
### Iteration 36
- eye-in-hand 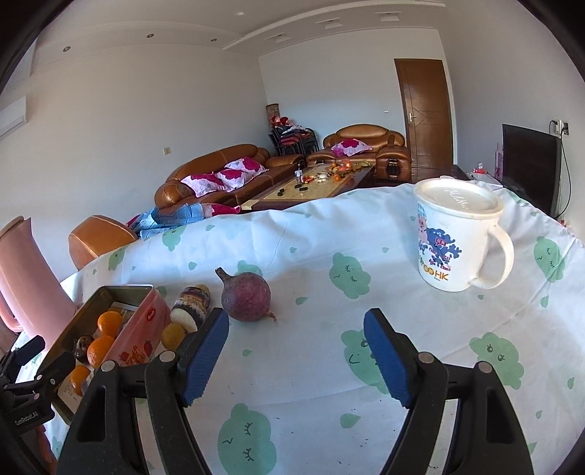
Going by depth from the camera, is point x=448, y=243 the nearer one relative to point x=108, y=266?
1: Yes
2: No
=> 1

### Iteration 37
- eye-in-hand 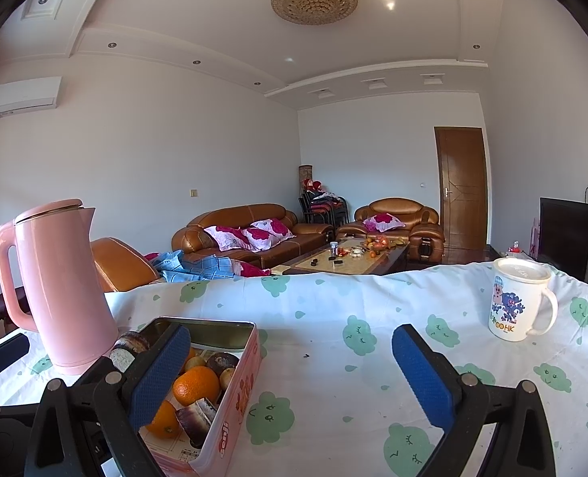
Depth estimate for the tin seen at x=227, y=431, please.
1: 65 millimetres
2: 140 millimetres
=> 2
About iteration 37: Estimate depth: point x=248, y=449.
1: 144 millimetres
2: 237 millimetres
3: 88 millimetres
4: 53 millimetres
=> 1
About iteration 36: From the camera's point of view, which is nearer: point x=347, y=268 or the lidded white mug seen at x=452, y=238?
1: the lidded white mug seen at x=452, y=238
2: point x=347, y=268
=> 1
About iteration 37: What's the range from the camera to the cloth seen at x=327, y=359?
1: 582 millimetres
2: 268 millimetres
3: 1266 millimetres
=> 2
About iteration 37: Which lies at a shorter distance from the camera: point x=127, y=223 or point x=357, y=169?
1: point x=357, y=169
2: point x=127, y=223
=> 2
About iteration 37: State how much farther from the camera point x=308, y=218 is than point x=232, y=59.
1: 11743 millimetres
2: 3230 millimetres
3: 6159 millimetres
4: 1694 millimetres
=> 4
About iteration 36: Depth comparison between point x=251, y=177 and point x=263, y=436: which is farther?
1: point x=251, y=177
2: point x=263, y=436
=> 1
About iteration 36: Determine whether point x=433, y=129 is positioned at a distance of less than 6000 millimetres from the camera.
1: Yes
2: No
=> 1
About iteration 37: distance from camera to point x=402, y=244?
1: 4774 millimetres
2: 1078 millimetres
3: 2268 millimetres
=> 3
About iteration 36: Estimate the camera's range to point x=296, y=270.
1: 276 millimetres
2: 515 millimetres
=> 1
